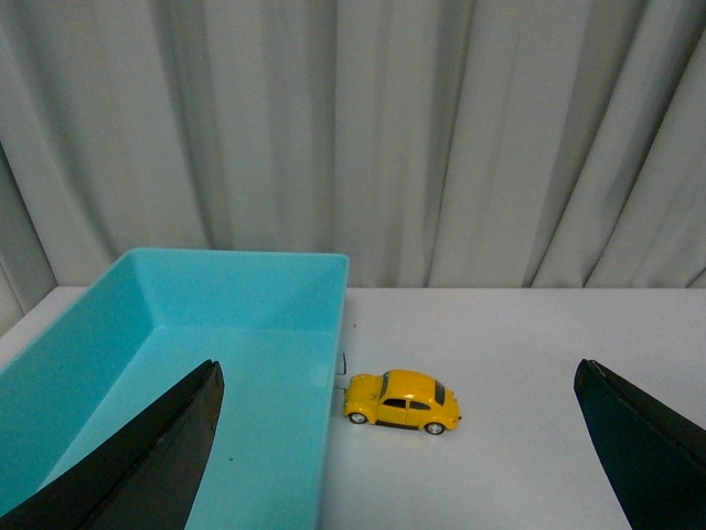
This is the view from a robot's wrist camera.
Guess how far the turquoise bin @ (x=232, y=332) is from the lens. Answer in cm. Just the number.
51
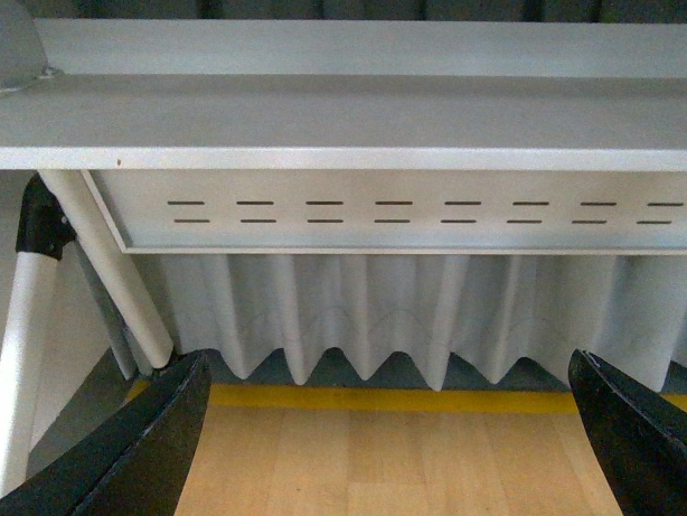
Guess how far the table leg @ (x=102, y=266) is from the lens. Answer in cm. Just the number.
59
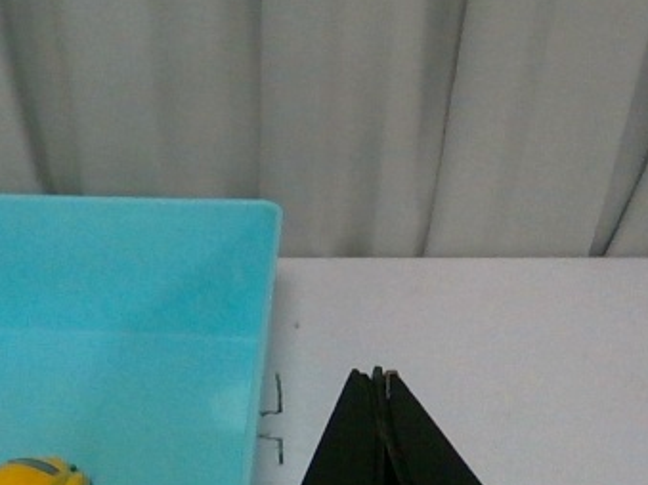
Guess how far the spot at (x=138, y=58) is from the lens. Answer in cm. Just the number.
48
